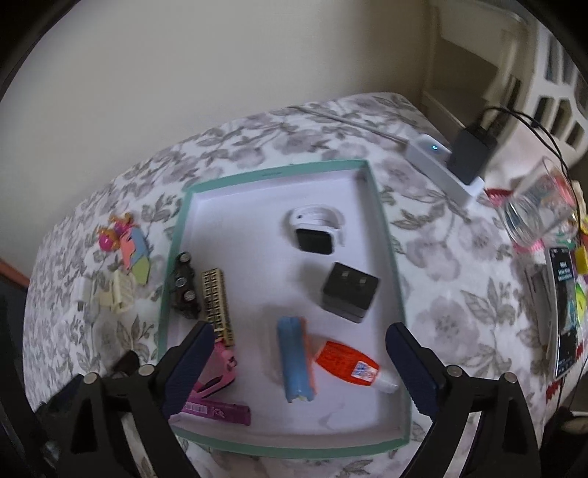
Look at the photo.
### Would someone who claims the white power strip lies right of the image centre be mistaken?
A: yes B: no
B

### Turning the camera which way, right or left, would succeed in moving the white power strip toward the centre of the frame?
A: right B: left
A

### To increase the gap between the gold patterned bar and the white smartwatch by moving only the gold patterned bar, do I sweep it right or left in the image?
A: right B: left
B

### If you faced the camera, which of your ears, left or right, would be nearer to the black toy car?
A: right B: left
A

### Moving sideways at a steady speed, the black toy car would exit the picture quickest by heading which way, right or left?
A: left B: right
A

